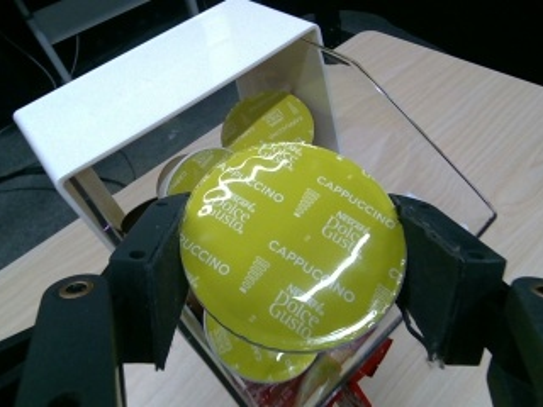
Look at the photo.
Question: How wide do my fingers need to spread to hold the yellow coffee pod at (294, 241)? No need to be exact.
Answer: Roughly 5 cm

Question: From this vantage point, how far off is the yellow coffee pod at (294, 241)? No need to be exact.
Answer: Roughly 8 cm

